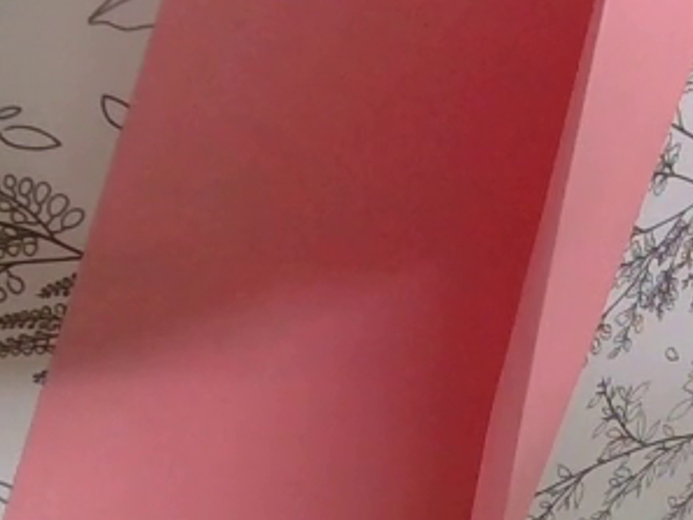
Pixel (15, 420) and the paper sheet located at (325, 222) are 0.046 m apart.
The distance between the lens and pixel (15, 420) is 0.114 m.
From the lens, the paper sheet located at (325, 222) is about 0.128 m away.
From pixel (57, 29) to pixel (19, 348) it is 0.037 m.
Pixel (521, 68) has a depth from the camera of 0.138 m.
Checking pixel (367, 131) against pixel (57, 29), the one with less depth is pixel (57, 29).
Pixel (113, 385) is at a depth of 0.119 m.
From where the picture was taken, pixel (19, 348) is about 0.111 m away.
